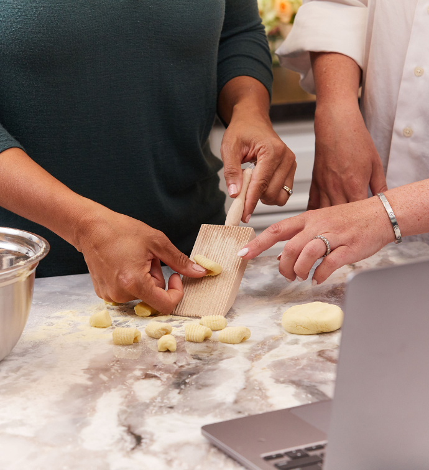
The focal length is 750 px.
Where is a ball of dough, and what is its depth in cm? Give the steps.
Pixel: (313, 318)
Endpoints: (281, 320), (343, 315)
Span in pixels = √((343 - 281)² + (320 - 315)²) = 62 px
Actual span ≈ 7.0 cm
Distance from the camera = focal length × actual span / span in pixels = 750 × 7.0 / 62 = 84.7 cm
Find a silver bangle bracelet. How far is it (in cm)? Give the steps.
Pixel: (391, 217)
Endpoints: (381, 192), (400, 241)
Span in pixels = √((400 - 381)² + (241 - 192)²) = 53 px
Actual span ≈ 6.7 cm
Distance from the camera = focal length × actual span / span in pixels = 750 × 6.7 / 53 = 94.8 cm
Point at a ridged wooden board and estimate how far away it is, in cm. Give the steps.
Pixel: (221, 283)
Endpoints: (198, 316), (234, 226)
Span in pixels = √((234 - 198)² + (316 - 226)²) = 97 px
Actual span ≈ 12.1 cm
Distance from the camera = focal length × actual span / span in pixels = 750 × 12.1 / 97 = 93.6 cm
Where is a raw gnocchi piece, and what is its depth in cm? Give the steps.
Pixel: (234, 335)
Endpoints: (217, 337), (250, 332)
Span in pixels = √((250 - 217)² + (337 - 332)²) = 33 px
Actual span ≈ 3.6 cm
Distance from the camera = focal length × actual span / span in pixels = 750 × 3.6 / 33 = 81.8 cm
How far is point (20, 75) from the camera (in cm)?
100.8
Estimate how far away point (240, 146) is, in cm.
105.5
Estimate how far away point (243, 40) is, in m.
1.241
